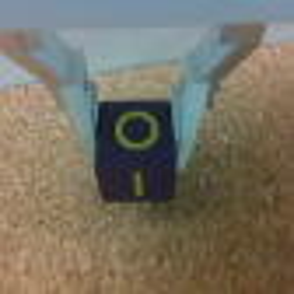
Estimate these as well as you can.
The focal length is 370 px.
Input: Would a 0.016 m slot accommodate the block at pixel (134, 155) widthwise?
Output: No
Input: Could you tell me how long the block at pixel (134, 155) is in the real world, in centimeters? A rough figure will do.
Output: 5
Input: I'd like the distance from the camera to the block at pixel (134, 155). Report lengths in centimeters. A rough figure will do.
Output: 17
